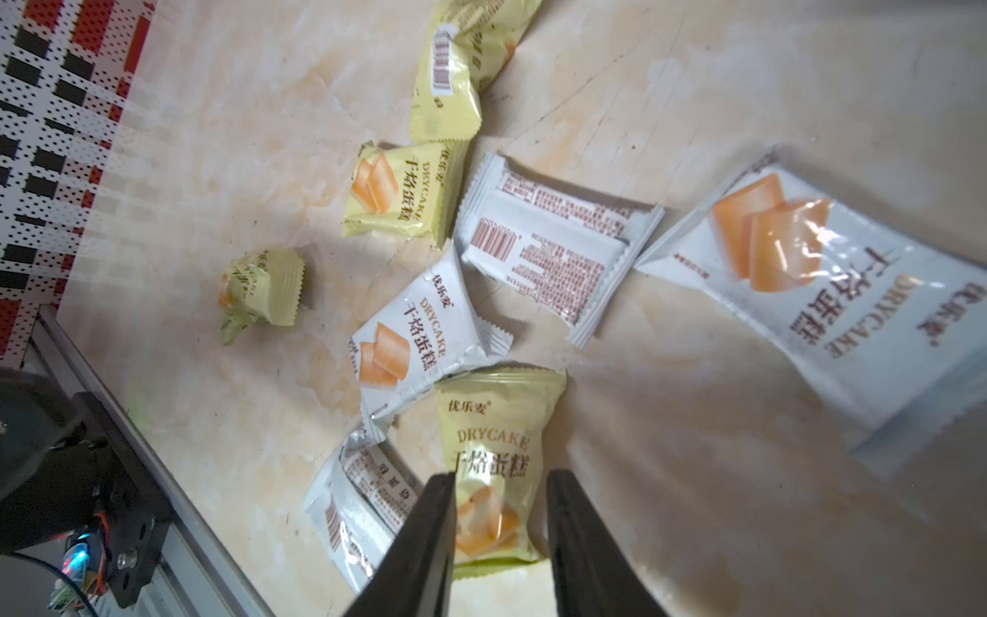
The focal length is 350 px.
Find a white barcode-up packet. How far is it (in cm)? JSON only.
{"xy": [556, 245], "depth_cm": 13.6}
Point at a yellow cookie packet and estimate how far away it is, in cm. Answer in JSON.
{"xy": [474, 29], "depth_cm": 15.1}
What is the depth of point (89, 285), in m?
0.377
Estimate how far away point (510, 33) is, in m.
0.164
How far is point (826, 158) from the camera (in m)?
0.116
